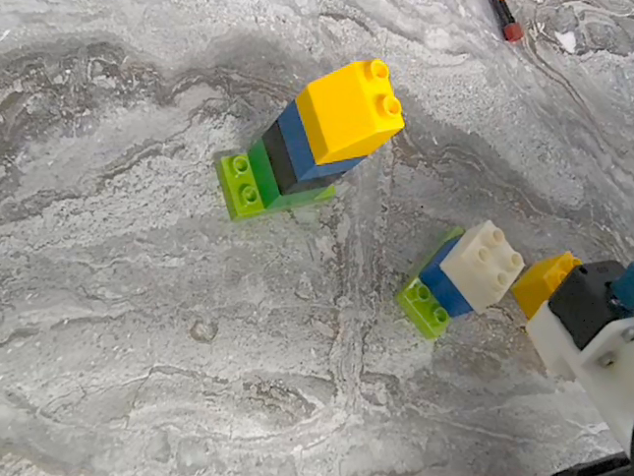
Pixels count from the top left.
Width of the small yellow brick @ [350, 104] please. Report lengths in inches. Just the number.
Answer: 1.6
